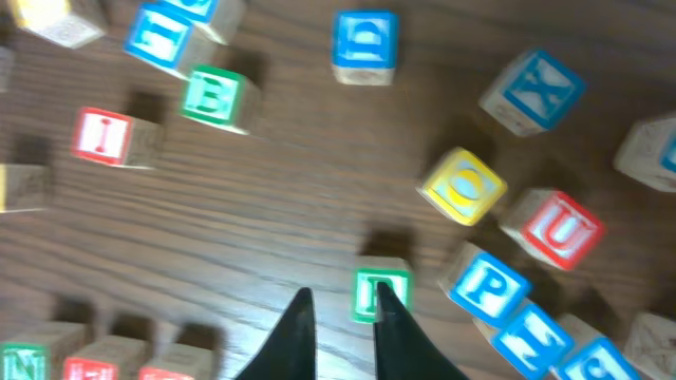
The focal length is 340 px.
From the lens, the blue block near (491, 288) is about 0.174 m away.
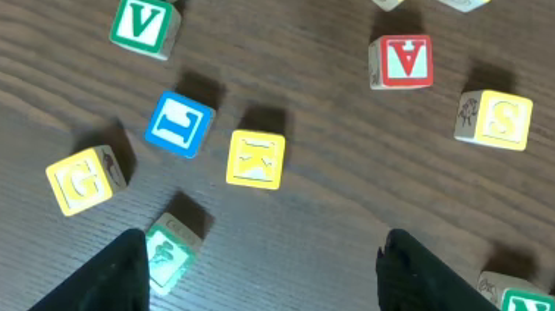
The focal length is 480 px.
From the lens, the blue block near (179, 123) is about 0.266 m away.
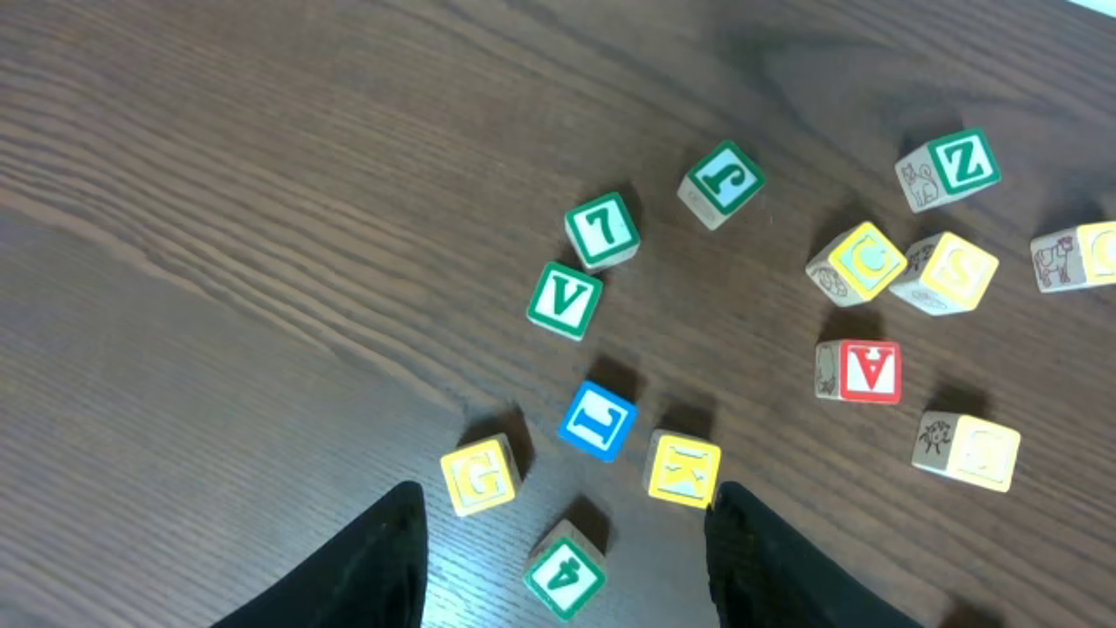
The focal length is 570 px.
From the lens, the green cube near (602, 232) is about 0.283 m away.
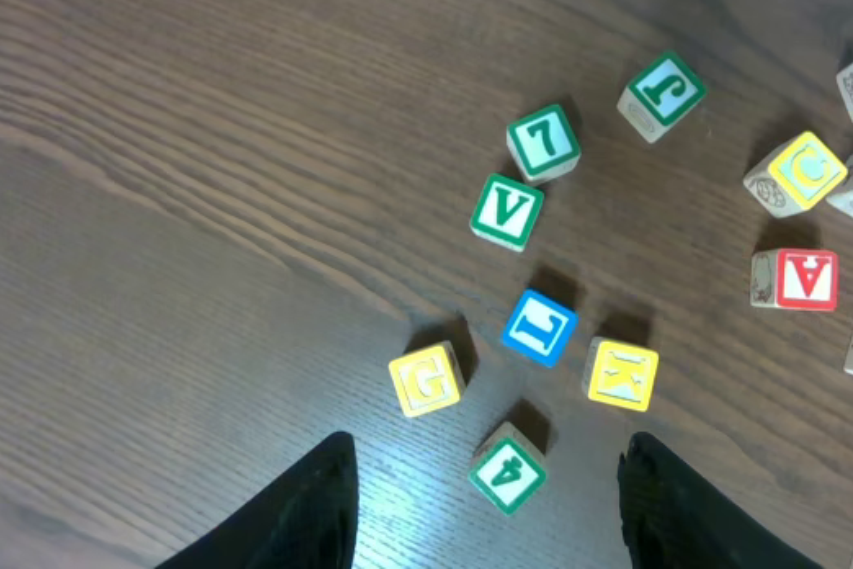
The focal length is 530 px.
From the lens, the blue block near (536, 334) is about 0.265 m away.
